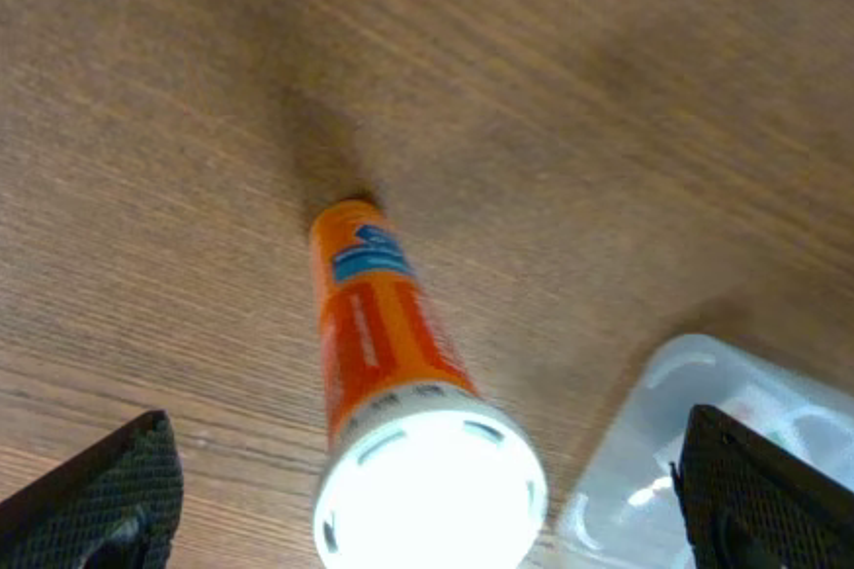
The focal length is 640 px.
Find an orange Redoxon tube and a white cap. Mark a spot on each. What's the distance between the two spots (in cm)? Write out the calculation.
Orange Redoxon tube: pixel (387, 350), depth ≈ 10.9 cm
White cap: pixel (430, 499), depth ≈ 8.9 cm
Offset across the image ≈ 1.9 cm
Depth offset = 10.9 - 8.9 = 2.0 cm
Total distance = √(offset across the image² + depth offset²) = √(1.9² + 2.0²) = 2.8 cm
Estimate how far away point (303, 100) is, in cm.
20.7
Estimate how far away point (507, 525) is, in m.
0.092
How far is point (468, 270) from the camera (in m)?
0.234
